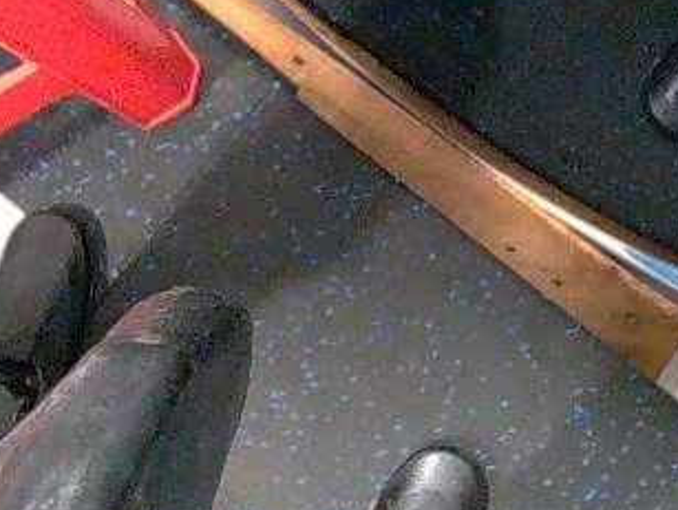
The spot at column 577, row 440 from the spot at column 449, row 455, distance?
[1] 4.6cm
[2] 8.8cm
2

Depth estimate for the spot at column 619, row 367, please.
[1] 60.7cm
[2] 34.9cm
1

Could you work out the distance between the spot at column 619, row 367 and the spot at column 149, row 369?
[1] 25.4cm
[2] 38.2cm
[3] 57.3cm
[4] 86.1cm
3

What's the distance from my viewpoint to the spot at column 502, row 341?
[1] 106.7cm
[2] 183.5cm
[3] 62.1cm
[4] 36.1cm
3

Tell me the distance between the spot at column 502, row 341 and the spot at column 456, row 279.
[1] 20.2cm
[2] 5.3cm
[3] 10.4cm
2

